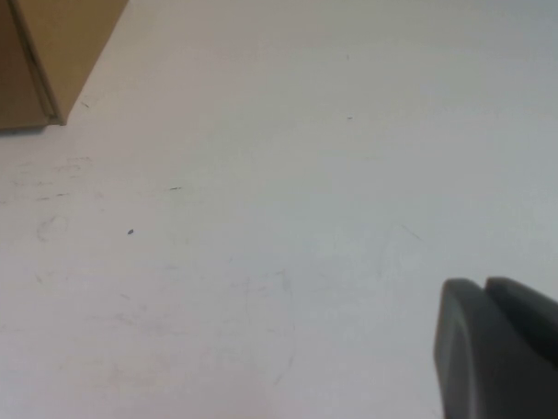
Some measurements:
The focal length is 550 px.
> Which of point (365, 272) or point (127, 49) is the shorter distance from the camera?
Point (365, 272).
> Could you estimate how far point (184, 80) is from the camera?
0.497 m.
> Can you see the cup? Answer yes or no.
No.
> camera to the box distance pls
0.415 m.
